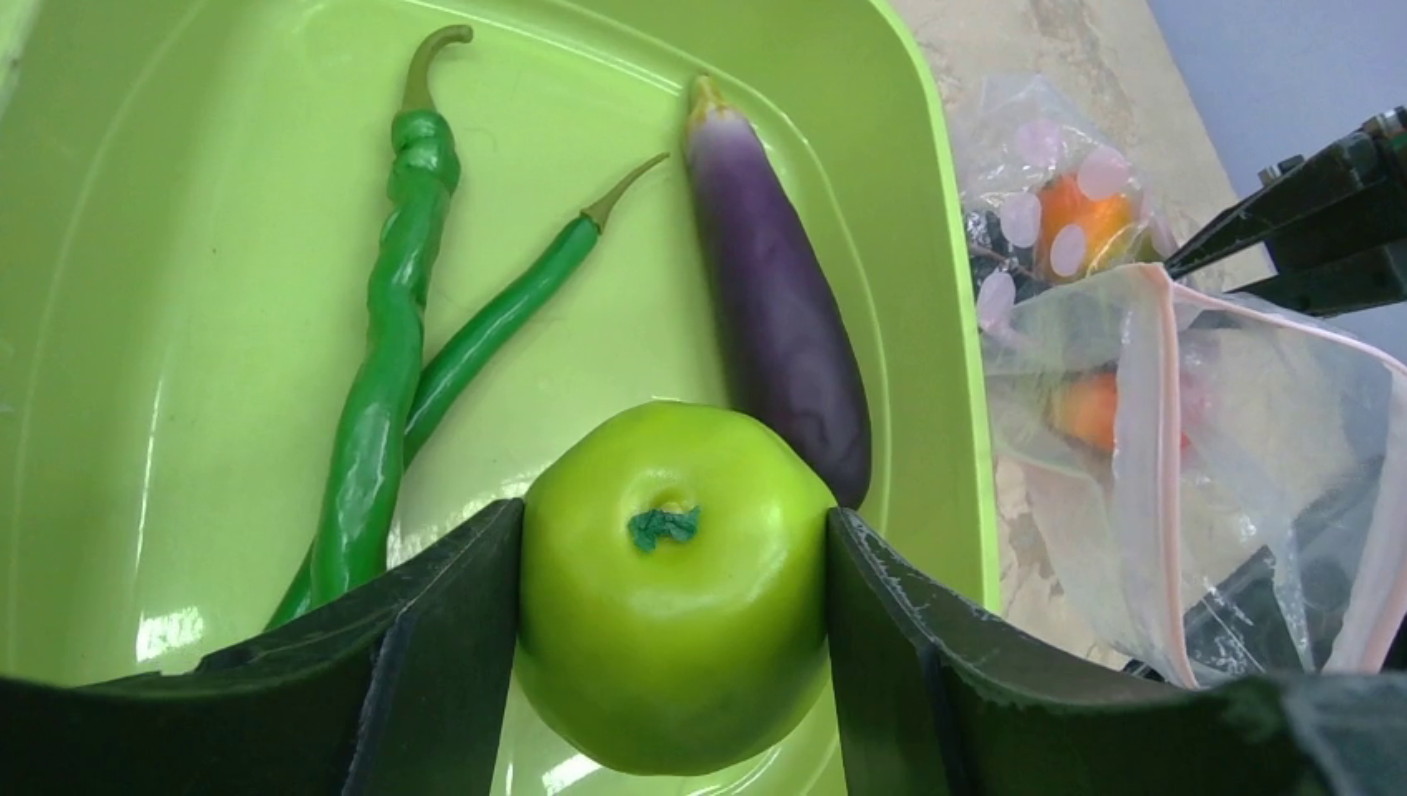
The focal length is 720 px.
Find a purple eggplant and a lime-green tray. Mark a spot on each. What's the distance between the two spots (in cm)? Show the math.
Purple eggplant: at (780, 305), depth ≈ 27.5 cm
Lime-green tray: at (168, 168), depth ≈ 21.4 cm
Offset in the image plane ≈ 19.4 cm
Depth offset = 27.5 - 21.4 = 6.1 cm
Distance = √(offset in the image plane² + depth offset²) = √(19.4² + 6.1²) = 20.3 cm
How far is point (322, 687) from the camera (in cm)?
6.8
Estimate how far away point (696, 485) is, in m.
0.134
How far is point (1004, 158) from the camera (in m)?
0.347
